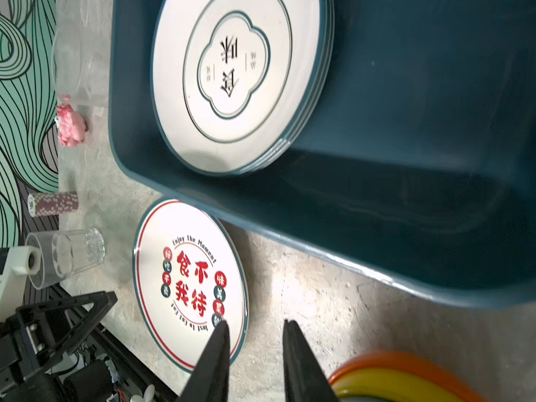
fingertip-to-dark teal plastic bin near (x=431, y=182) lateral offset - Right 122 mm.
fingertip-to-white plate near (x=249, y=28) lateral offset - Left 2 mm.
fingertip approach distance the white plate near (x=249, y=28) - 185 mm.
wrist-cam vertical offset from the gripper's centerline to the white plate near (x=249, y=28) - Up 111 mm.
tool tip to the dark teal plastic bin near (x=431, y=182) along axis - 90 mm.
